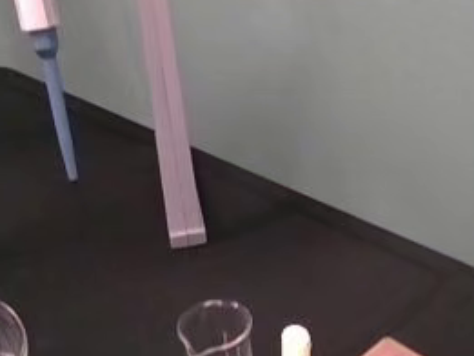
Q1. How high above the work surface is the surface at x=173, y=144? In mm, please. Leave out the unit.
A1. 75

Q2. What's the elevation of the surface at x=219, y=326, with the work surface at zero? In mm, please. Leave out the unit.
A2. 36

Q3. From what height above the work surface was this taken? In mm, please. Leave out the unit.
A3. 308

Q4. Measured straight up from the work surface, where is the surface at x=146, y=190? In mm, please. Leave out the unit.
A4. 0

